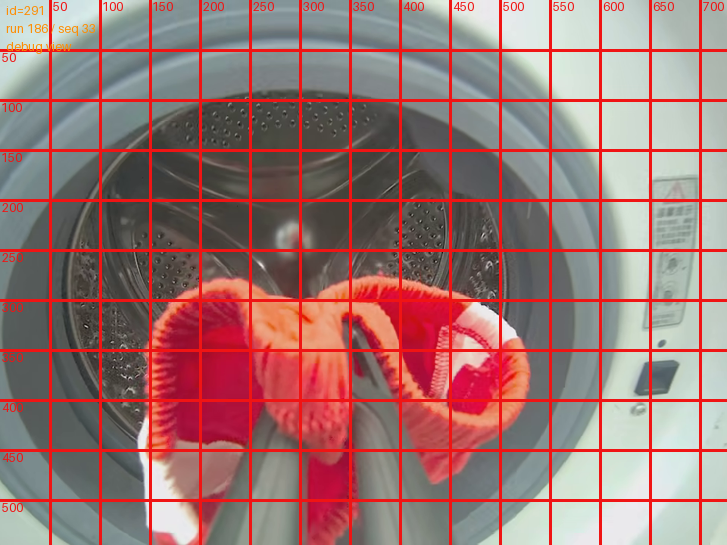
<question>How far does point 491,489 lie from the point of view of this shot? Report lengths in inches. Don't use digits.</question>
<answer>Nine inches.</answer>
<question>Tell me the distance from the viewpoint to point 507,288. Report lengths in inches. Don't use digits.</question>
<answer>Eight inches.</answer>
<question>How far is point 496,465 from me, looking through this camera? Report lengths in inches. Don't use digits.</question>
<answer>Nine inches.</answer>
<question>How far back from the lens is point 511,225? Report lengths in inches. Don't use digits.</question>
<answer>Eight inches.</answer>
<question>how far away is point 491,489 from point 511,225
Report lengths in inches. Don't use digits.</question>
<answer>Six inches.</answer>
